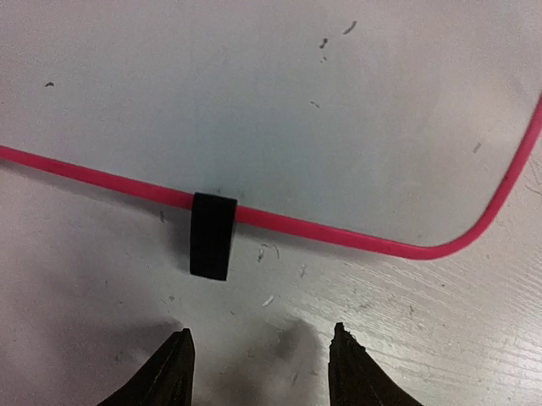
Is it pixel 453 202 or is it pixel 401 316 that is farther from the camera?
pixel 401 316

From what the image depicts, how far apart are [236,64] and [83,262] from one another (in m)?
0.101

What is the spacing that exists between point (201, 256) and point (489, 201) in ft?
0.357

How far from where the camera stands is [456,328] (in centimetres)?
11.1

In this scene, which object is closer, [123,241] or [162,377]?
[162,377]

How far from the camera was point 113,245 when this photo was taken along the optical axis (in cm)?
11.1

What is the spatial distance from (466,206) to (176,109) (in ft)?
0.345

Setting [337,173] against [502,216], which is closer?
[337,173]

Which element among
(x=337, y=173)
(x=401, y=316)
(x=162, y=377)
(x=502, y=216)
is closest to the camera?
(x=162, y=377)

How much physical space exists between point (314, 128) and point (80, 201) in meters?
0.108

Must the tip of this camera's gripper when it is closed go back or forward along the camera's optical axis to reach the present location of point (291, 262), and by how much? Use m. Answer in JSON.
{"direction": "forward", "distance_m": 0.023}

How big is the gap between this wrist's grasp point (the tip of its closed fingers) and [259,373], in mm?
18

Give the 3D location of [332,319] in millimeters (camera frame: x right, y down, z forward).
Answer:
(28, 50, 109)

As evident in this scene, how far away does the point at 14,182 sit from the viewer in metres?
0.115

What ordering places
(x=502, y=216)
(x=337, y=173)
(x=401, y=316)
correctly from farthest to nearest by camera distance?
(x=502, y=216) > (x=401, y=316) > (x=337, y=173)

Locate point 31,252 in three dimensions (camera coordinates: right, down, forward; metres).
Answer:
(-0.109, 0.026, 0.104)

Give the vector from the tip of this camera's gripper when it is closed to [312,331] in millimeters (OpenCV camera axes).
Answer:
(19, 2, 13)

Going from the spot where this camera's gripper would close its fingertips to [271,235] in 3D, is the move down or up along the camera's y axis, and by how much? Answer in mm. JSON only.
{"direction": "up", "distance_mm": 36}

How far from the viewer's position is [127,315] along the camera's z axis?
0.101m

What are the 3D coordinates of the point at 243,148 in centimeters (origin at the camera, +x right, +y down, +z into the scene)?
(-0.6, -1.5, 8.6)

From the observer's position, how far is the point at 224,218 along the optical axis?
0.088 metres

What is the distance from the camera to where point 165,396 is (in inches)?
2.61

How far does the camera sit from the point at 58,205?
114 millimetres

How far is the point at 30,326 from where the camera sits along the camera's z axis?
0.091 m

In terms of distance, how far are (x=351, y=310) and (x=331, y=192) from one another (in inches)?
2.23

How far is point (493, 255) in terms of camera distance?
0.422ft

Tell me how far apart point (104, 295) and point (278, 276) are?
0.073 metres
